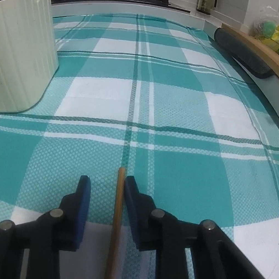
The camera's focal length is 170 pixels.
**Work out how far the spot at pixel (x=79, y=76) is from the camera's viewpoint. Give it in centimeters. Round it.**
21 centimeters

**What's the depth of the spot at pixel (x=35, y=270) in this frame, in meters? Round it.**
0.04 meters

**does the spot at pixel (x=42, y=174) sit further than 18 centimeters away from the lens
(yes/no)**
No

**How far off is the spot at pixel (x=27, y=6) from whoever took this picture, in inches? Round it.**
4 inches

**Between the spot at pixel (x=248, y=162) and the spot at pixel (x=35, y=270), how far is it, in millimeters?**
198 millimeters

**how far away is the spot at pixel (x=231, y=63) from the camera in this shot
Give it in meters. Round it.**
0.35 meters

